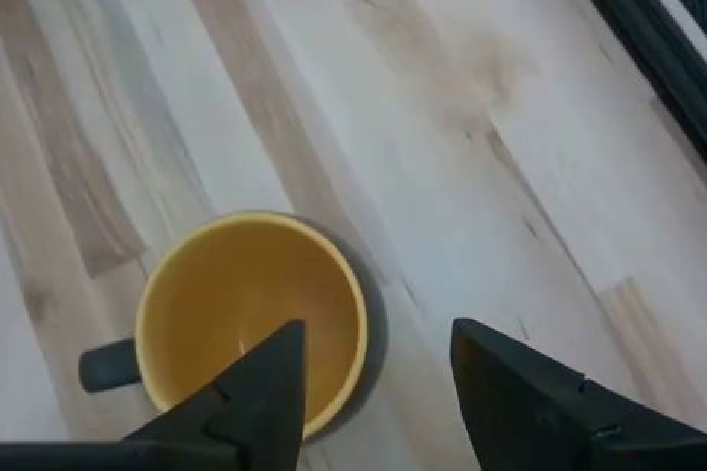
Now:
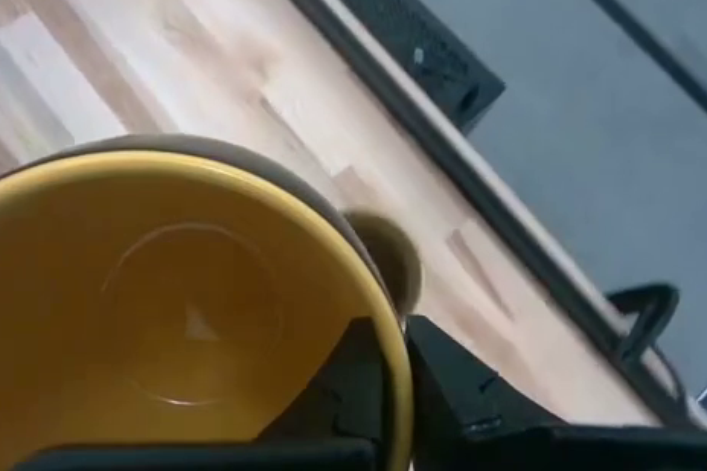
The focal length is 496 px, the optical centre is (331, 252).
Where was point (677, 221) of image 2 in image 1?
out of view
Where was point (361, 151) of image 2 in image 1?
[657, 252]
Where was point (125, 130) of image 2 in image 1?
[267, 154]
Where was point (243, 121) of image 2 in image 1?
[454, 167]
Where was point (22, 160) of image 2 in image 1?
[118, 186]
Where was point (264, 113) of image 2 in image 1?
[492, 158]
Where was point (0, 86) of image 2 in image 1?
[110, 68]
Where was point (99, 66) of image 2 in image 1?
[247, 50]
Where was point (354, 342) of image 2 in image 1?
on the gripper
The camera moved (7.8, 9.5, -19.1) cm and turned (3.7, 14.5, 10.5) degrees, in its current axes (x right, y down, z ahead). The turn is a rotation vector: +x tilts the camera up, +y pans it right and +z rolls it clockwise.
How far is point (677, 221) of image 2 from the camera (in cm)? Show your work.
In image 1: out of view, so can't triangulate
Depth ≈ 153.8 cm
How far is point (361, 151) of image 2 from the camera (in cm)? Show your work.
In image 1: (657, 252)
Lens distortion: small
Corrected for the turn = (657, 252) rotated by (-3.7, -14.5, -10.5) degrees = (498, 240)
Parallax in x = 498 - 361 = 137 px
Pixels from centre = 498 - 331 = 167 px
Depth = (focal length × move right - pixels from centre × move ahead) / parallax = (496 × 7.8 - 167 × (-19.1)) / 137 = (3868.8 - (-3189.7)) / 137 = 7058.5 / 137 = 51.5 cm
